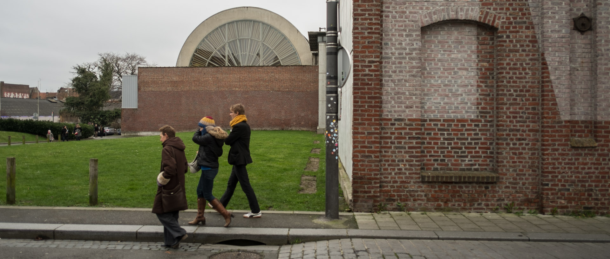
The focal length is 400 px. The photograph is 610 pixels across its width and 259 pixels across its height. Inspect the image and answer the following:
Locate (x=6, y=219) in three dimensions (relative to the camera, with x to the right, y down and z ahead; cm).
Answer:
(-446, 135, 600)

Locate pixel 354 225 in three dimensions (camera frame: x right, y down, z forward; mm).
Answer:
(714, 1387, 5762)

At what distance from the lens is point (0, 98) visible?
210ft

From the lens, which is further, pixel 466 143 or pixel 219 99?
pixel 219 99

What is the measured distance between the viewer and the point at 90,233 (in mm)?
5500

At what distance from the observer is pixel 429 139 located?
6.77m

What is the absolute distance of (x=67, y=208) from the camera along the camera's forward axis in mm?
6656

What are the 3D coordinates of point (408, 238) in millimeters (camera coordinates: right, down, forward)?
(1359, 1445, 5289)

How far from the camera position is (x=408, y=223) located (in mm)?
5926

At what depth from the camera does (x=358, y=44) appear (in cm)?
646

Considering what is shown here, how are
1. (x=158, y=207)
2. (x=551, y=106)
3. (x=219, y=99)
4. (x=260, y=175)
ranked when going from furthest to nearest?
(x=219, y=99)
(x=260, y=175)
(x=551, y=106)
(x=158, y=207)

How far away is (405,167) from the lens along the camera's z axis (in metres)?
6.61

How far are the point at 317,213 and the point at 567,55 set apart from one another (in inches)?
190

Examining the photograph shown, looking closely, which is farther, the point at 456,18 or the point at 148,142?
the point at 148,142

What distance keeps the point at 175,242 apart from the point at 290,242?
149 centimetres

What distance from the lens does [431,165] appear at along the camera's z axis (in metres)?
6.80

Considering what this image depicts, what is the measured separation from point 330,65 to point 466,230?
10.0ft

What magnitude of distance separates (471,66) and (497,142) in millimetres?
1367

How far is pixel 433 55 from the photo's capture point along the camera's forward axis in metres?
6.84

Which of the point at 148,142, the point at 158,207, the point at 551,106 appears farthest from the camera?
the point at 148,142

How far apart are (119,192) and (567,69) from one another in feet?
28.2

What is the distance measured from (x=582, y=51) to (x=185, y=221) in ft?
22.9
